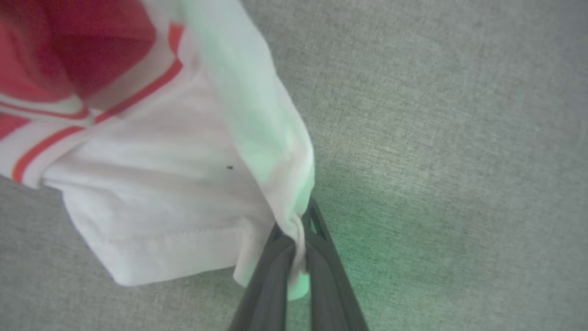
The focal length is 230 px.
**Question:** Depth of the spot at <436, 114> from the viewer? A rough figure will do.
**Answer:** 10 centimetres.

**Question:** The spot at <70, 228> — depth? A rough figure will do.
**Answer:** 10 centimetres.

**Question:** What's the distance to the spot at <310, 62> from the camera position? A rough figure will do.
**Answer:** 10 centimetres.

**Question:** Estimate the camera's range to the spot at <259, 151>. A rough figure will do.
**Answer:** 9 centimetres.

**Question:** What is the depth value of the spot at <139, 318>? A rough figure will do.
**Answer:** 10 centimetres.

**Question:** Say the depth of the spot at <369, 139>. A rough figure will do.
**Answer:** 10 centimetres.

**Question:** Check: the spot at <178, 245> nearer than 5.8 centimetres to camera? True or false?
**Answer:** False.

